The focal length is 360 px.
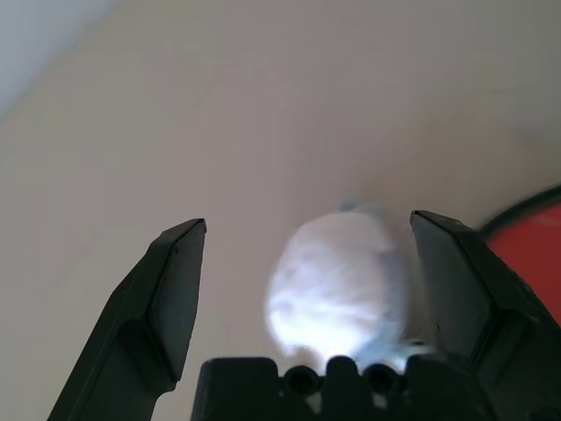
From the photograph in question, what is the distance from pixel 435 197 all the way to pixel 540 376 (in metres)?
0.187

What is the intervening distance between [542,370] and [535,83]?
0.873 feet

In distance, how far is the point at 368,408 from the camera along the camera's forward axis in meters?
0.055

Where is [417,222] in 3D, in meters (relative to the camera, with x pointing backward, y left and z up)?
(-0.119, -0.045, -0.004)

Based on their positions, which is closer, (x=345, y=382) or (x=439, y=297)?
(x=345, y=382)

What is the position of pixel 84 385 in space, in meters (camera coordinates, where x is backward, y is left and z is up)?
(-0.061, 0.033, -0.030)

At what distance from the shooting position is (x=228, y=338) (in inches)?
9.36

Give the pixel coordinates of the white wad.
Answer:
(341,282)

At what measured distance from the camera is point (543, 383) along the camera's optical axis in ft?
0.209

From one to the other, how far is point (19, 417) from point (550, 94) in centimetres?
44.6

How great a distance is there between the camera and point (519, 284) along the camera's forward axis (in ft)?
0.254

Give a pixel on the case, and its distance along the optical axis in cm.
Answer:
[537,208], 20.3 cm

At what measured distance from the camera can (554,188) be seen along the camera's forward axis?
8.22 inches

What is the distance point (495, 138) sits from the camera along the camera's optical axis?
24.7 centimetres

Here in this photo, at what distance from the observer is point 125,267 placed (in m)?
0.314

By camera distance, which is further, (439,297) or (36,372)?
(36,372)

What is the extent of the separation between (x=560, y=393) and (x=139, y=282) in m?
0.084

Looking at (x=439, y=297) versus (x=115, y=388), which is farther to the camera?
(x=439, y=297)

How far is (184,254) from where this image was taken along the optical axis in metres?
0.103
